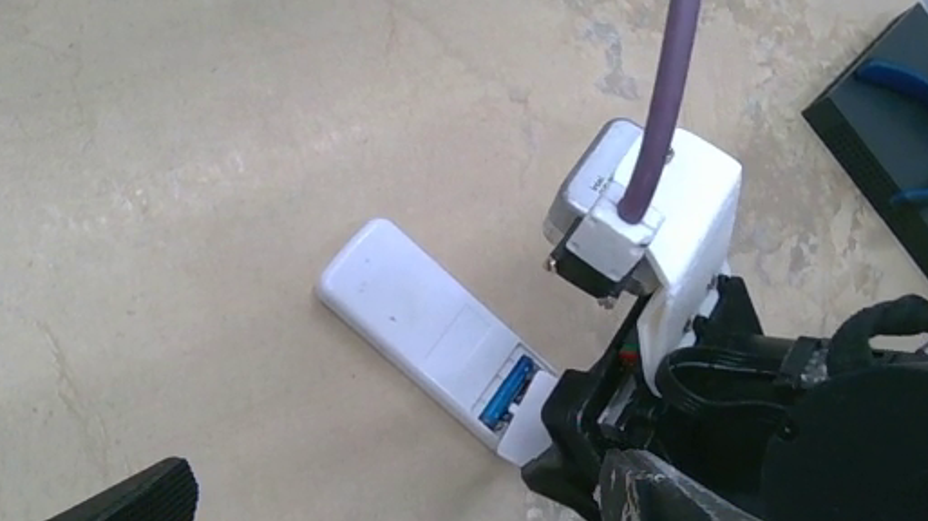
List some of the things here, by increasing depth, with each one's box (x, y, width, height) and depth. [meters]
white plastic device: [544, 119, 198, 268]; 0.220 m
white plastic device: [317, 219, 240, 248]; 0.383 m

